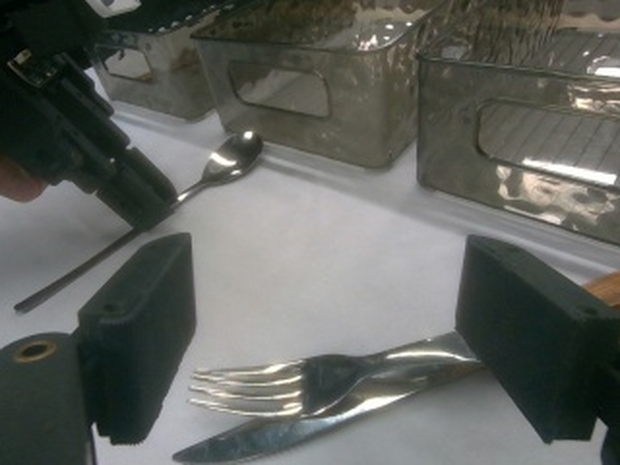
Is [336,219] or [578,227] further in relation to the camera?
[336,219]

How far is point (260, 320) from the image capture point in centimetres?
19.7

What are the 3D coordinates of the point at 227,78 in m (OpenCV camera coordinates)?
(-0.058, -0.108, 0.291)

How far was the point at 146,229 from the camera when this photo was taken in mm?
248

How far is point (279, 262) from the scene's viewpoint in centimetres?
22.2

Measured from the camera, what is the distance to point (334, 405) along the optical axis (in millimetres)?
158

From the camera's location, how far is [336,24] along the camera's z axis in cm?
44.7

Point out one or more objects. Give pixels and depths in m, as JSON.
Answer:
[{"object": "fork", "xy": [305, 374], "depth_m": 0.168}]

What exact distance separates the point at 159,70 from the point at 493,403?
0.330 metres

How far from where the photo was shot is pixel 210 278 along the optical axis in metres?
0.222

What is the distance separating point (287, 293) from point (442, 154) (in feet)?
0.354

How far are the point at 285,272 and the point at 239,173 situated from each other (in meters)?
0.099

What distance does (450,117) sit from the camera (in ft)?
0.680

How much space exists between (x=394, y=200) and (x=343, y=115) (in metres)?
0.059

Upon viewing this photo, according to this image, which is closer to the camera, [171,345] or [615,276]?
[171,345]

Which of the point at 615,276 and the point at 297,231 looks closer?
the point at 615,276

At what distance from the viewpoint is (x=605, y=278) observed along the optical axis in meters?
0.174

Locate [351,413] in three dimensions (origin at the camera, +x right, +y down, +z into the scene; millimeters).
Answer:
(15, 67, 157)
